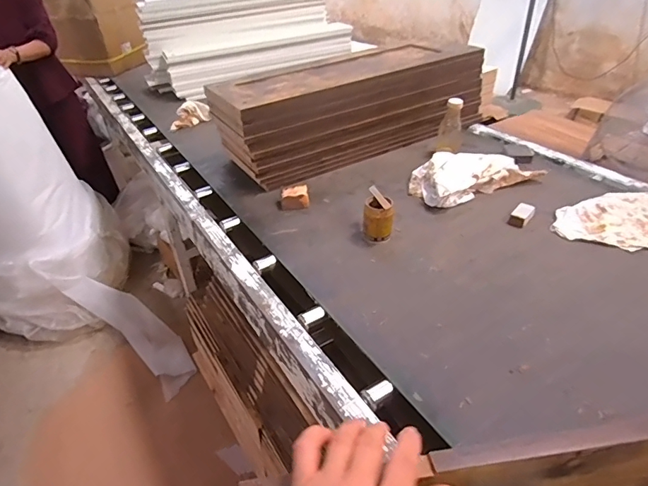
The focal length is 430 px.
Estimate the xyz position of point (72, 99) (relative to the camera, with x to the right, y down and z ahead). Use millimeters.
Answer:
(-1355, -771, 2191)

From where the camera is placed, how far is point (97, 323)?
1940mm

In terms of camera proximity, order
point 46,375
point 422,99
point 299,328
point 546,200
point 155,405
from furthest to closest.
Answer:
point 46,375, point 155,405, point 422,99, point 546,200, point 299,328

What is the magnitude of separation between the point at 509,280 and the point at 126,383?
144.9cm

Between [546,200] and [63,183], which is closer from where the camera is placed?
[546,200]

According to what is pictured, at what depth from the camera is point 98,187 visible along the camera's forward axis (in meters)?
2.408

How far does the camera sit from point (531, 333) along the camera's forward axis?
0.781 meters

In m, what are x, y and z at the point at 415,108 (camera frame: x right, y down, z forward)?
(0.283, -0.424, 1.367)

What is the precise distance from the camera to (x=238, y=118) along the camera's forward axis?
1099 millimetres

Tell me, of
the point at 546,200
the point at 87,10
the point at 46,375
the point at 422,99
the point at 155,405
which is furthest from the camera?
the point at 87,10

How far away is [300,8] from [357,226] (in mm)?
1593

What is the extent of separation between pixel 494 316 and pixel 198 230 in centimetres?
72.0

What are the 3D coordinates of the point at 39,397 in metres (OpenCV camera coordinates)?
(-1.196, 0.648, 1.698)

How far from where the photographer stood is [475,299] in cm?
86.6

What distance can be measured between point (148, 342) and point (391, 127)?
4.460ft

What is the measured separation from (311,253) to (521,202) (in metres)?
0.550

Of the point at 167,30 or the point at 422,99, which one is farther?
the point at 167,30

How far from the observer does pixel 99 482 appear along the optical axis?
138.1cm

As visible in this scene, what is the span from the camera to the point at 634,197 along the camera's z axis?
109.1 cm

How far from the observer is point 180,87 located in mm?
1934

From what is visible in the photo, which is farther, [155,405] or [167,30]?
[167,30]

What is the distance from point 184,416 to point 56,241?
0.972 metres

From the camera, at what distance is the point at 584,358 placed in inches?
28.79
